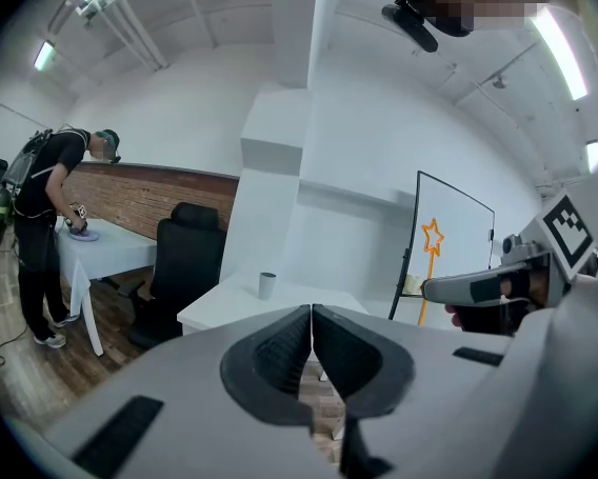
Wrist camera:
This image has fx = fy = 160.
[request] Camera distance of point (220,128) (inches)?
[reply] Close to 42.0in.
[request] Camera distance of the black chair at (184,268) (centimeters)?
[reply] 100.0cm from the camera.
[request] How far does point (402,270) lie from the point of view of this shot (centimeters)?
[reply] Approximately 93.2cm.
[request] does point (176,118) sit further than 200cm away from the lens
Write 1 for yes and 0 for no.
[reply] 0
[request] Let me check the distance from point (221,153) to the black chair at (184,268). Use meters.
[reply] It comes to 0.910m.
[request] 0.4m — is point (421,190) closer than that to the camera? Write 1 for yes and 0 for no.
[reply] 0
